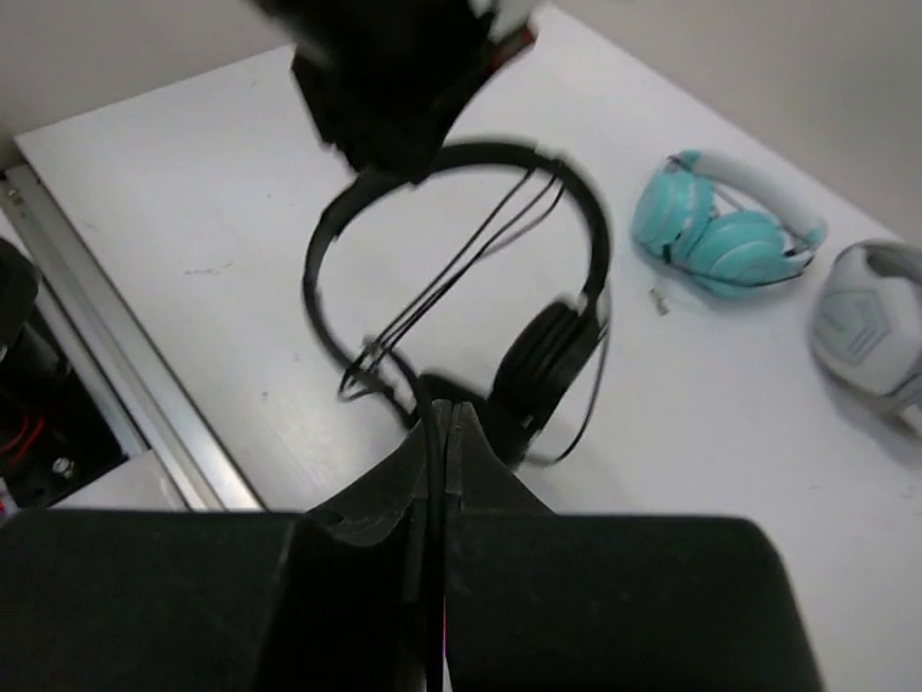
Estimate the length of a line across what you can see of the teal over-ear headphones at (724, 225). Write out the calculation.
Physical size ≈ 17.0 cm
Endpoints: (653, 179), (800, 274)
Size in pixels = √((800 - 653)² + (274 - 179)²) = 175 px
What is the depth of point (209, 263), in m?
0.506
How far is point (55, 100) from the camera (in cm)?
56.3
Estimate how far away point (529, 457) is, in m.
0.444
